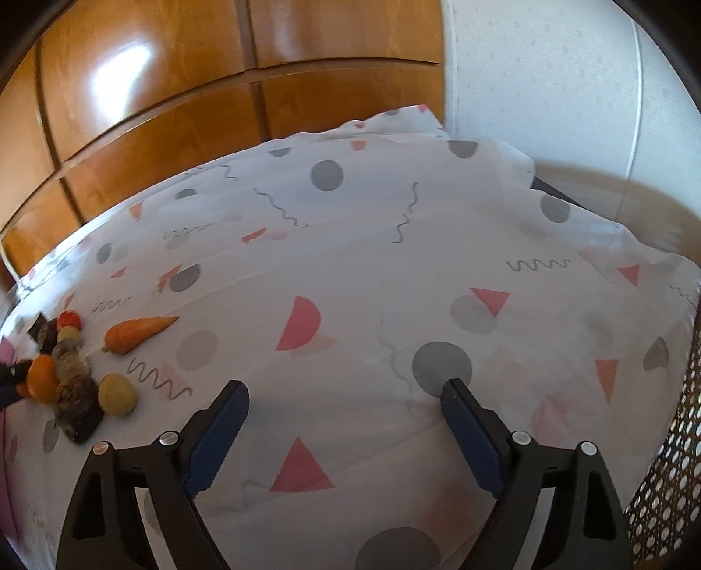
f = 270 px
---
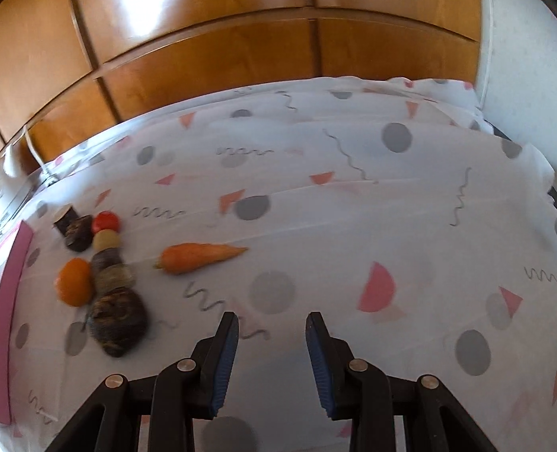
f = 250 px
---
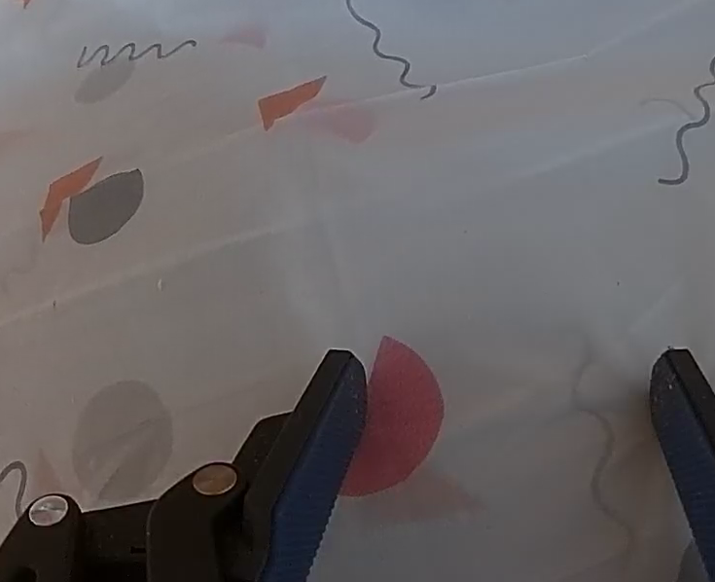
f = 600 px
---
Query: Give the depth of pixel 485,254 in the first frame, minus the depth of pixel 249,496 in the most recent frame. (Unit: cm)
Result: 10 cm.
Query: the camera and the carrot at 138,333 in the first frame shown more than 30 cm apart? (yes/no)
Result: No.
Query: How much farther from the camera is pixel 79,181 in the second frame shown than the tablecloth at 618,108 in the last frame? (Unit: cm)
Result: 12 cm.
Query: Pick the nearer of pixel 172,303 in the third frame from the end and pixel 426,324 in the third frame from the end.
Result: Pixel 426,324 in the third frame from the end.
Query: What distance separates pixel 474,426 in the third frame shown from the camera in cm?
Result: 12 cm.
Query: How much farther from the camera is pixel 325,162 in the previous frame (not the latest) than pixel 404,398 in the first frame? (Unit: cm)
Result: 12 cm.
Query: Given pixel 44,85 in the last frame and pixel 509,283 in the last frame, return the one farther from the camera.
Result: Pixel 44,85 in the last frame.
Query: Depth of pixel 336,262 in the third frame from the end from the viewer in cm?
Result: 18 cm.
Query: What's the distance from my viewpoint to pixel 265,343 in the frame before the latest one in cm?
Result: 13 cm.
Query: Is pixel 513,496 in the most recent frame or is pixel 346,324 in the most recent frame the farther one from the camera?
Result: Pixel 346,324 in the most recent frame.
